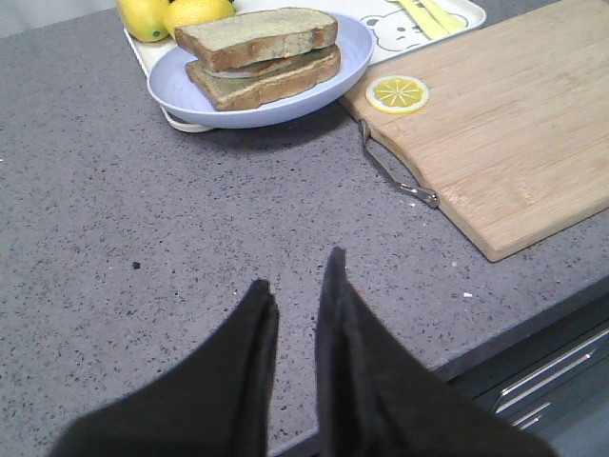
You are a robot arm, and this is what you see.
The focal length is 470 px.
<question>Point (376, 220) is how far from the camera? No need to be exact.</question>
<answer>~0.36 m</answer>
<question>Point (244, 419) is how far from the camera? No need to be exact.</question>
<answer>~0.07 m</answer>
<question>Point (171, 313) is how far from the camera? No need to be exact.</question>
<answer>~0.32 m</answer>
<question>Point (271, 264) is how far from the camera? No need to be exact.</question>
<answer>~0.34 m</answer>
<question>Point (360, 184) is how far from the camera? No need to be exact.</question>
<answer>~0.39 m</answer>
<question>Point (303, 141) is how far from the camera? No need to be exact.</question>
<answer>~0.44 m</answer>
